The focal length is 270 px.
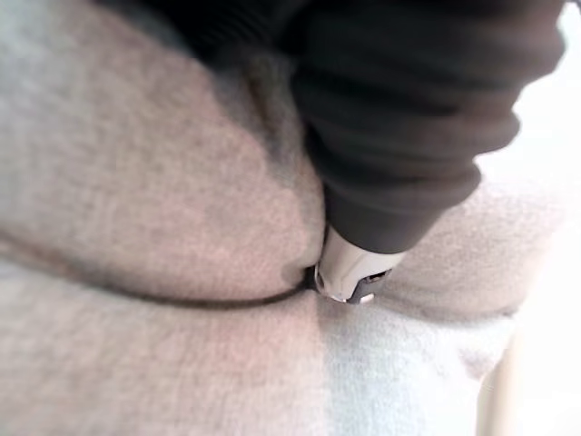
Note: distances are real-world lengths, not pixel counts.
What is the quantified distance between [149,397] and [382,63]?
2.96 inches

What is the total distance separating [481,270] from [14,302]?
0.389ft

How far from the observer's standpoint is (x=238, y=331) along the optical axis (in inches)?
2.78

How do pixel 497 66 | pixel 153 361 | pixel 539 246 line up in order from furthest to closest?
pixel 539 246 → pixel 153 361 → pixel 497 66

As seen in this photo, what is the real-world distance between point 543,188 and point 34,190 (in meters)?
0.12

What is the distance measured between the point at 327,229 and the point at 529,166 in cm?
6.3

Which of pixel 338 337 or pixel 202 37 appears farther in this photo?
pixel 338 337

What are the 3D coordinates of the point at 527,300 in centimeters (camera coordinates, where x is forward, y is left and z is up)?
(10.7, -9.0, -2.9)

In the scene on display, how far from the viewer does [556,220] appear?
0.08m

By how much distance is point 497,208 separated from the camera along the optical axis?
79 mm

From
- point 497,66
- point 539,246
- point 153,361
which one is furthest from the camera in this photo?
point 539,246

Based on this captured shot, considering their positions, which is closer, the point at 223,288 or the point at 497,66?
the point at 497,66

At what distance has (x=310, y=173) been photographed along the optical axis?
6.3cm

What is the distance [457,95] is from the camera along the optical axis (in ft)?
0.13

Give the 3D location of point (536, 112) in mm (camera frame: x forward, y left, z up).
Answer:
(94, -83, 38)

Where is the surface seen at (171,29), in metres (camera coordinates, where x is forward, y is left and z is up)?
(0.046, 0.021, 0.033)

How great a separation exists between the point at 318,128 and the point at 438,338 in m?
0.10

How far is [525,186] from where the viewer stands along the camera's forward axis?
79 mm

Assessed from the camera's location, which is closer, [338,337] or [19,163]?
[19,163]

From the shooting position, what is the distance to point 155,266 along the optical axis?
60 mm

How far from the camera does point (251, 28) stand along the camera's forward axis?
47mm

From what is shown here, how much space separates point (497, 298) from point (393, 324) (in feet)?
0.13

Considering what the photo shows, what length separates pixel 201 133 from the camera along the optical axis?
2.13 inches
